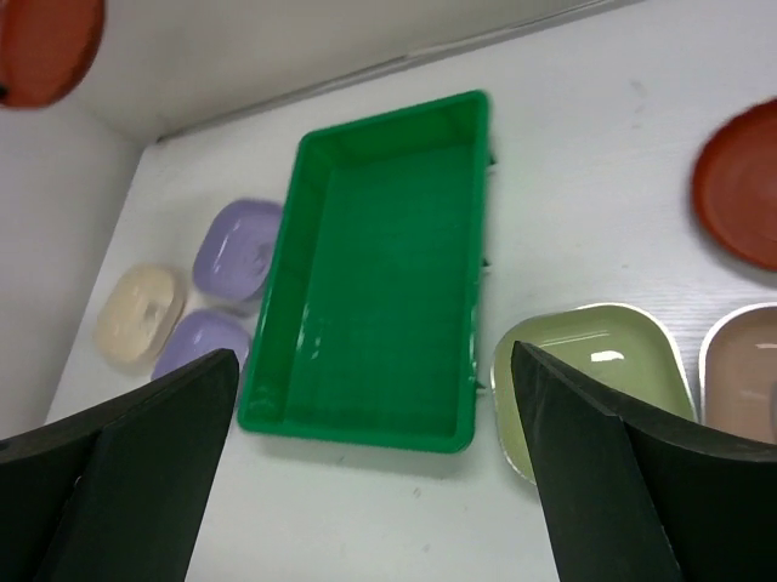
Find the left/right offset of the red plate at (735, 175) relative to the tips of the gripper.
I'd say 30.6 centimeters right.
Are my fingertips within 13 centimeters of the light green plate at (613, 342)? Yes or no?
no
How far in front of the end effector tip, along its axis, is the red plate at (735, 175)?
That'd be 26.2 centimeters.
